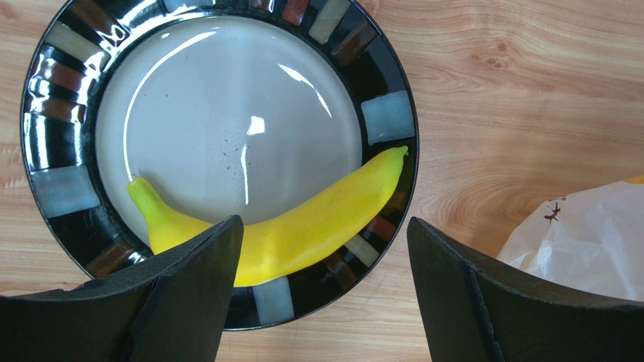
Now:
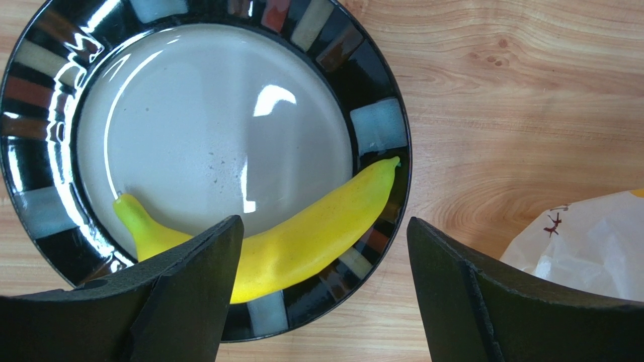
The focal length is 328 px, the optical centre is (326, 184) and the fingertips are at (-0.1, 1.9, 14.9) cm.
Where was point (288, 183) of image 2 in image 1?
[299, 170]
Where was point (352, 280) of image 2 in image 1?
[358, 268]
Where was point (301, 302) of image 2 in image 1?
[307, 288]
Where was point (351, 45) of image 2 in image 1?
[365, 39]
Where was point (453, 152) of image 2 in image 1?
[456, 148]
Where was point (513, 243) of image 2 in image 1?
[514, 234]
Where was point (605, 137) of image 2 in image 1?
[596, 138]
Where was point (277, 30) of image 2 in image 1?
[296, 24]
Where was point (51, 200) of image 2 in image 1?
[67, 180]
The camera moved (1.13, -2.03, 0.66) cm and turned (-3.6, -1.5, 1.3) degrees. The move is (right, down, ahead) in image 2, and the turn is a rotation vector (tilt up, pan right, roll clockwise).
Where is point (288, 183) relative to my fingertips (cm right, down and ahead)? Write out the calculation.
Same point in image 1: (299, 170)
Lens distortion: small
Corrected for the turn = (299, 170) rotated by (3.6, 1.5, -1.3) degrees = (307, 150)
Shift in y = 150 - 183 = -33 px
Pixels from centre = 150 - 184 = -34 px
Depth = (focal length × move down - pixels from centre × move ahead) / shift = (328 × (-2.03) - (-34) × 0.66) / (-33) = (-665.84 - (-22.44)) / (-33) = -643.4 / (-33) = 19.5 cm
Right of the camera = (x - centre x) × depth / focal length = (288 - 326) × 19.5 / 328 = -2.3 cm
Down from the camera = (y - centre y) × depth / focal length = (183 - 184) × 19.5 / 328 = -0.1 cm
Offset = (right, down, depth) - fingertips = (-2.3, -0.1, 19.5) - (-0.1, 1.9, 14.9) = (-2.2, -2.0, 4.6) cm
Between the fingers? no
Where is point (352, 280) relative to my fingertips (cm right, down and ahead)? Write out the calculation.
Same point in image 1: (358, 268)
Lens distortion: small
Corrected for the turn = (358, 268) rotated by (3.6, 1.5, -1.3) degrees = (368, 246)
Shift in y = 246 - 280 = -34 px
Pixels from centre = 246 - 184 = 62 px
Depth = (focal length × move down - pixels from centre × move ahead) / shift = (328 × (-2.03) - 62 × 0.66) / (-34) = (-665.84 - 40.92) / (-34) = -706.76 / (-34) = 20.8 cm
Right of the camera = (x - centre x) × depth / focal length = (352 - 326) × 20.8 / 328 = 1.6 cm
Down from the camera = (y - centre y) × depth / focal length = (280 - 184) × 20.8 / 328 = 6.1 cm
Offset = (right, down, depth) - fingertips = (1.6, 6.1, 20.8) - (-0.1, 1.9, 14.9) = (1.7, 4.2, 5.9) cm
Between the fingers? no
